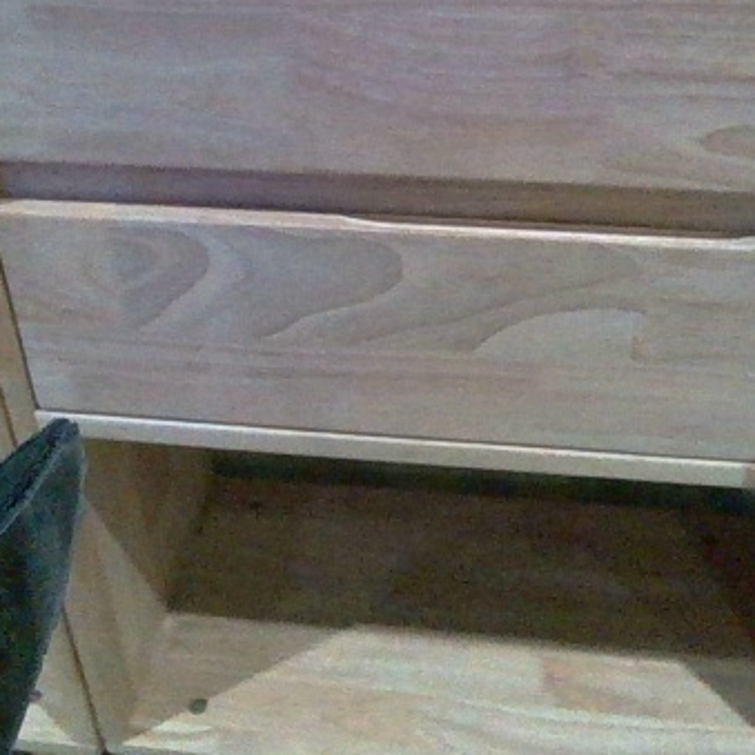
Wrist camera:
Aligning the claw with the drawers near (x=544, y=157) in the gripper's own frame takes 2.8 inches to the right and 3.6 inches down.
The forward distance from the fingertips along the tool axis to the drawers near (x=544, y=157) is 11.5 inches.
